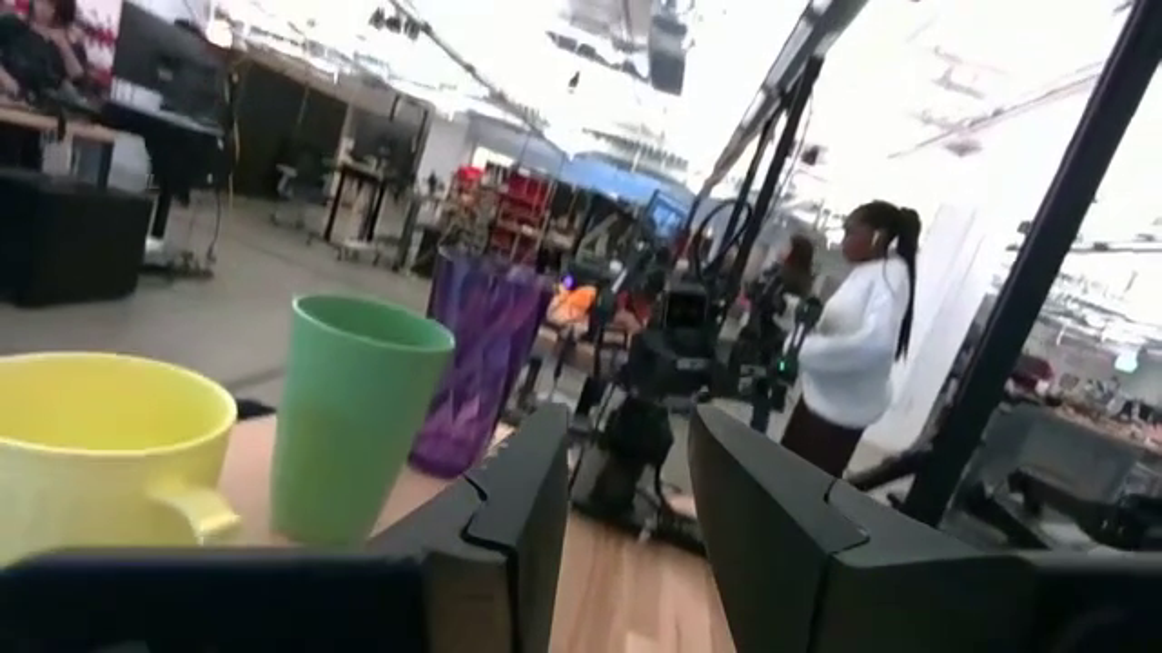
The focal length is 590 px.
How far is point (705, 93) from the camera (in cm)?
489.5
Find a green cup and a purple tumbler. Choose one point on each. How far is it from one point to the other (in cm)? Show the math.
Green cup: at (369, 356), depth ≈ 28.4 cm
Purple tumbler: at (491, 292), depth ≈ 41.6 cm
Offset in the image plane ≈ 5.5 cm
Depth offset = 41.6 − 28.4 = 13.2 cm
Total distance = √(offset in the image plane² + depth offset²) = √(5.5² + 13.2²) = 14.3 cm
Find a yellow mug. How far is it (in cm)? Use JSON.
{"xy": [115, 419], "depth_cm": 24.6}
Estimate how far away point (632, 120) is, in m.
4.982
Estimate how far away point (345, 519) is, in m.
0.317
